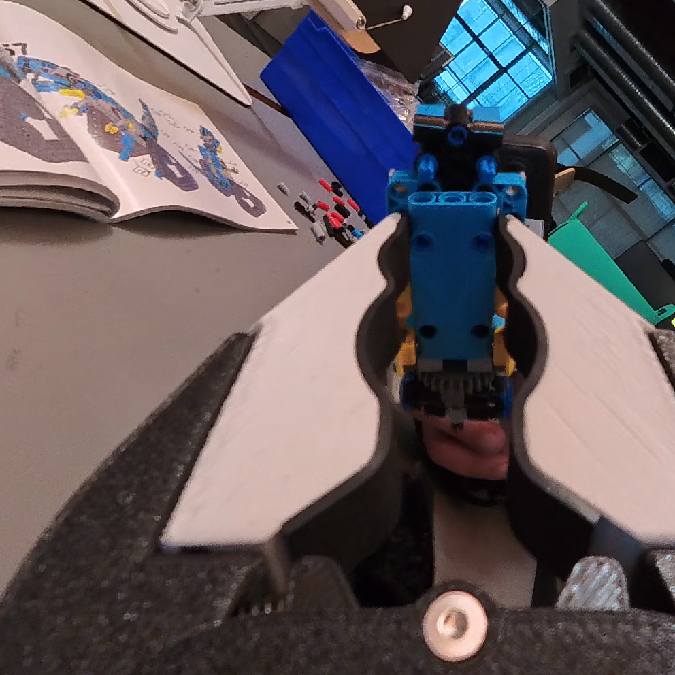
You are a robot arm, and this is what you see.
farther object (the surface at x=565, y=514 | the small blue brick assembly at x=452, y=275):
small blue brick assembly at x=452, y=275
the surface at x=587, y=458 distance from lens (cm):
6.9
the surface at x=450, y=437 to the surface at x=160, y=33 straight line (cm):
41.1
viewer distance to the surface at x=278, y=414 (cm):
8.4
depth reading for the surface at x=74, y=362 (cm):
20.3
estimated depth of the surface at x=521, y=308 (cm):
9.6
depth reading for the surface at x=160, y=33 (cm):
47.5
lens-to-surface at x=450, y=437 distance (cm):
29.8
